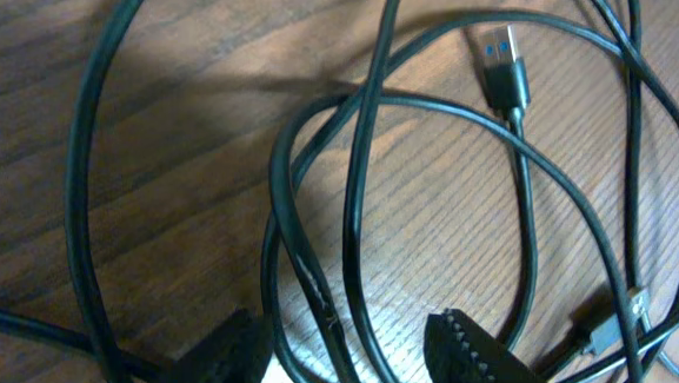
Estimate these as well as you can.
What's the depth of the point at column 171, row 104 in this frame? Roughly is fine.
11 cm.

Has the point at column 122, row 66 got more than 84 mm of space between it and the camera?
Yes.

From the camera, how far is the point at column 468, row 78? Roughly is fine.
15 cm.

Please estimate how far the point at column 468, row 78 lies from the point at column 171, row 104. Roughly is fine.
11 cm.

